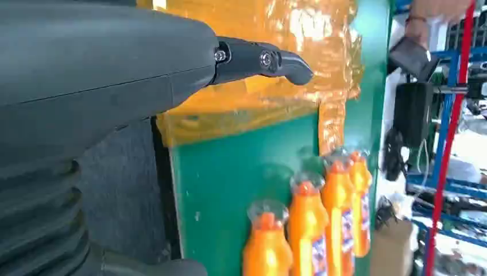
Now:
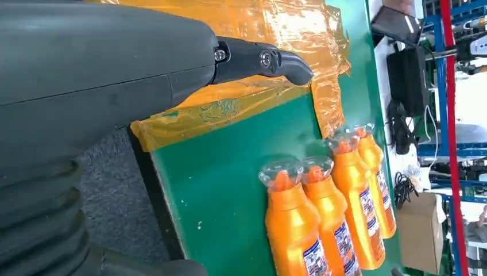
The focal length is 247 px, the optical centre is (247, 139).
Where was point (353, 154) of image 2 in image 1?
[344, 176]
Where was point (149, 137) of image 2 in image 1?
[170, 134]
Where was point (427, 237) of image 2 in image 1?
[396, 261]
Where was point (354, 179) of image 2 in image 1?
[340, 199]
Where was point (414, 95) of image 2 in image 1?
[414, 128]
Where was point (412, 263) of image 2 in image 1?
out of view
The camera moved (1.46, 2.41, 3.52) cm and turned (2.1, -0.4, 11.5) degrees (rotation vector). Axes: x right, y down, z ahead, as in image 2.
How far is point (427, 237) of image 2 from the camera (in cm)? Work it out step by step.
Match in image 1: (396, 261)
Lens distortion: small
With the camera's turn undone = (396, 261) rotated by (-2.1, 0.4, -11.5) degrees = (424, 240)
Parallax in x = 424 - 427 = -3 px, too small to triangulate
Estimated depth ≈ 78.3 cm
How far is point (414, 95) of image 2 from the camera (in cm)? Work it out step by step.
Match in image 1: (414, 128)
Lens distortion: small
With the camera's turn undone = (414, 128) rotated by (-2.1, 0.4, -11.5) degrees = (411, 104)
Parallax in y = 104 - 95 = 9 px, too small to triangulate
Estimated depth ≈ 84.2 cm
